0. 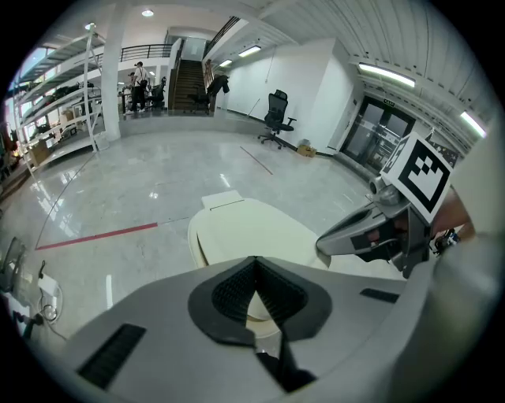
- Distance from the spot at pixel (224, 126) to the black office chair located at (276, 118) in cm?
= 115
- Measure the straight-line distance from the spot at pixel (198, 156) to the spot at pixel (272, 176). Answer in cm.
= 88
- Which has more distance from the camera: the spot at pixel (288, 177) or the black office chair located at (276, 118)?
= black office chair located at (276, 118)
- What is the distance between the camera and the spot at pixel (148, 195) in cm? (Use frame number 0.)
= 69
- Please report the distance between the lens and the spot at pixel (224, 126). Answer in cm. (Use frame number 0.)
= 234
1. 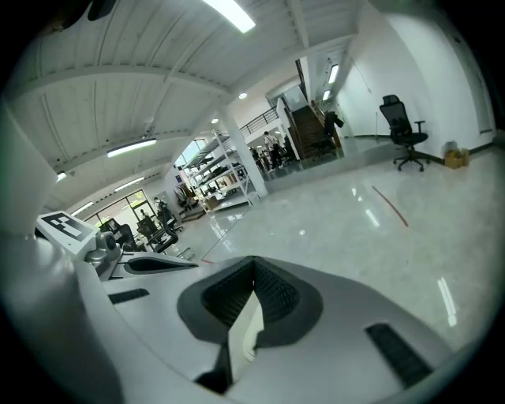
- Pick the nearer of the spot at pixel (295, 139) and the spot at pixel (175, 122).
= spot at pixel (175, 122)
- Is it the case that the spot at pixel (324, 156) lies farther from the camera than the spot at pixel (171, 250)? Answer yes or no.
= Yes
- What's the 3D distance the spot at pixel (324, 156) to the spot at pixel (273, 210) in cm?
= 225
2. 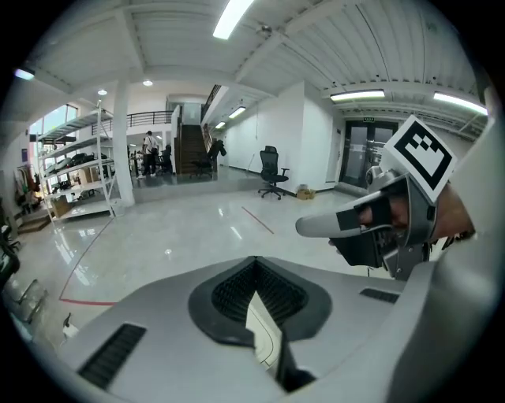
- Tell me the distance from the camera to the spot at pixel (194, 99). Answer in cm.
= 536
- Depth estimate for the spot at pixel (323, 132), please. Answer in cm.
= 259
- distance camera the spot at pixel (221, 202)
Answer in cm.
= 223
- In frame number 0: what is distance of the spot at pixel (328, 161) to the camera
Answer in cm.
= 294
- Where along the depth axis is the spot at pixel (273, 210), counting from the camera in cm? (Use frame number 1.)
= 209
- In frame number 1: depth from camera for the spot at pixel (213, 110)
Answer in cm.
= 258
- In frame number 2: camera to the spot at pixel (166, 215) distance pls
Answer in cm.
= 163
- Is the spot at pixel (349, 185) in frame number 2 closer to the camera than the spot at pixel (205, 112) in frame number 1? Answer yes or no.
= No
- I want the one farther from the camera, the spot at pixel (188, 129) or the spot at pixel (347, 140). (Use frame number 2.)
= spot at pixel (188, 129)
